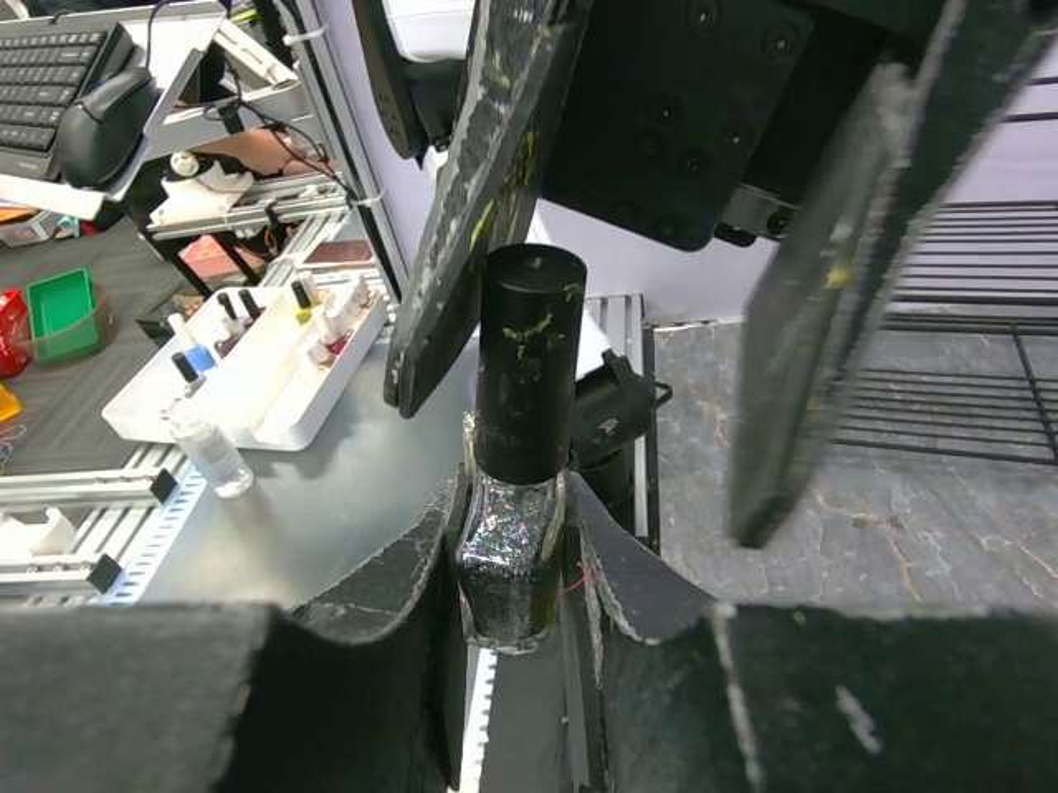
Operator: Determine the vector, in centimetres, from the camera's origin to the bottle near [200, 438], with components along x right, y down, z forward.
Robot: (-31.7, 4.0, 62.7)
